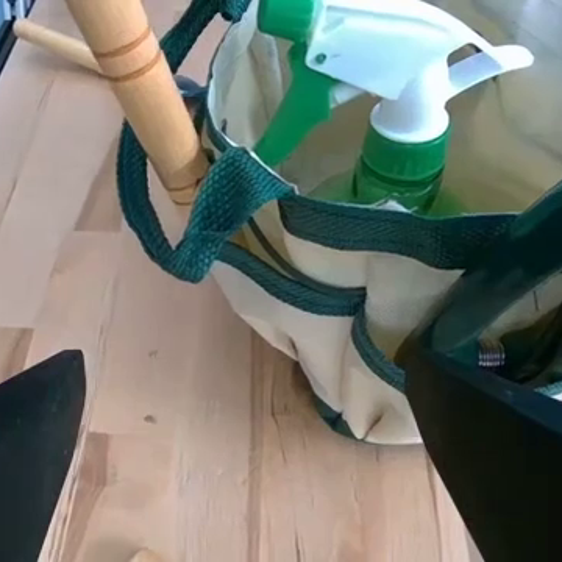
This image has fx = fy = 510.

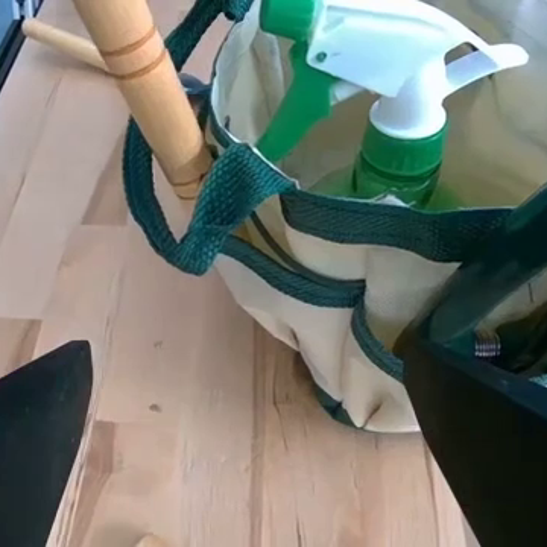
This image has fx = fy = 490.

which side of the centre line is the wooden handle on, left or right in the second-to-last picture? left
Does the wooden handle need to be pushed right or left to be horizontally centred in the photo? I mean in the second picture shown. right
